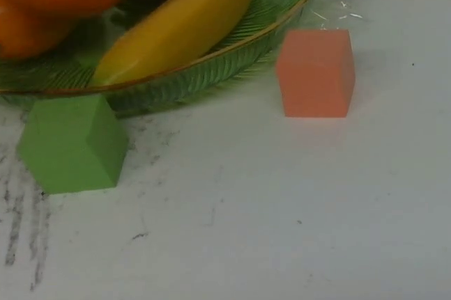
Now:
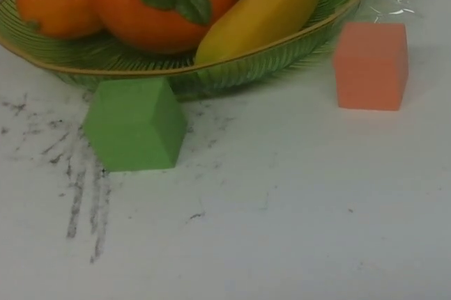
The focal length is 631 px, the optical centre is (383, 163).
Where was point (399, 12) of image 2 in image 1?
[343, 18]
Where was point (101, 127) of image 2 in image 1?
[35, 148]
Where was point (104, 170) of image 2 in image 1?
[43, 193]
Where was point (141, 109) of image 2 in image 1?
[77, 128]
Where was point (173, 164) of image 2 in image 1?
[114, 183]
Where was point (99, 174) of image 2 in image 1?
[38, 197]
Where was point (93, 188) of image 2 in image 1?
[32, 212]
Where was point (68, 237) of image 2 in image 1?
[7, 264]
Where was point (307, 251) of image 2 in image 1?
[255, 266]
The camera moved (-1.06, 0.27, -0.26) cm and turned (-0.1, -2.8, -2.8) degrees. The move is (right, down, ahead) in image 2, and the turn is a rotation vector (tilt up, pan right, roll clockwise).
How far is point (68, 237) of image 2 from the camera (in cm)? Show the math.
In image 1: (7, 264)
Lens distortion: small
Corrected for the turn = (7, 264) rotated by (0.1, 2.8, 2.8) degrees = (43, 243)
Disparity in x = 43 - 68 = -25 px
Pixels from centre = 43 - 383 = -340 px
Depth = (focal length · move right - pixels from centre · move ahead) / disparity = (631 · (-1.06) - (-340) · (-0.26)) / (-25) = (-668.86 - 88.4) / (-25) = -757.26 / (-25) = 30.3 cm
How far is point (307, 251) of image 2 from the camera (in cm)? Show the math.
In image 1: (255, 266)
Lens distortion: small
Corrected for the turn = (255, 266) rotated by (0.1, 2.8, 2.8) degrees = (282, 258)
Disparity in x = 282 - 307 = -25 px
Pixels from centre = 282 - 383 = -101 px
Depth = (focal length · move right - pixels from centre · move ahead) / disparity = (631 · (-1.06) - (-101) · (-0.26)) / (-25) = (-668.86 - 26.26) / (-25) = -695.12 / (-25) = 27.8 cm
